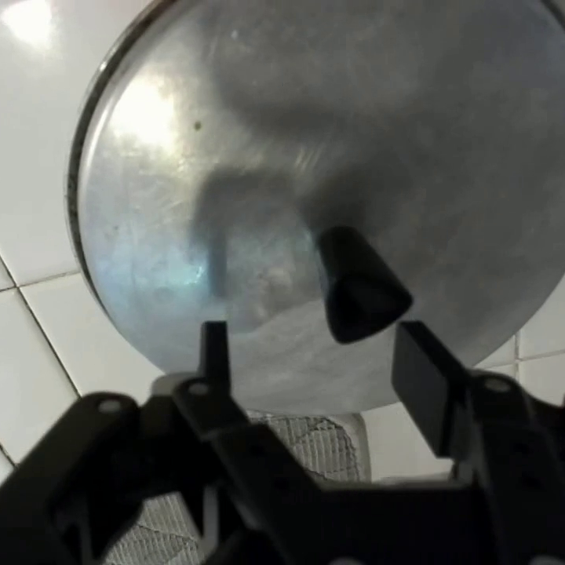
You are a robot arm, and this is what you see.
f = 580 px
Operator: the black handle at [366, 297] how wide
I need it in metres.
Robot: 0.019 metres
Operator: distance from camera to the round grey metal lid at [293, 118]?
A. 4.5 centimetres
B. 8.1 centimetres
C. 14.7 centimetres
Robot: C. 14.7 centimetres
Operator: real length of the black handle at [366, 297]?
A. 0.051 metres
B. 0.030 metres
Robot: B. 0.030 metres
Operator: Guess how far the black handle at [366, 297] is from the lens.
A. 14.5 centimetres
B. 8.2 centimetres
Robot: A. 14.5 centimetres
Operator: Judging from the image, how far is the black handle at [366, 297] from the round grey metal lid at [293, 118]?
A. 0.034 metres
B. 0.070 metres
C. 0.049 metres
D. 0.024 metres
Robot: C. 0.049 metres
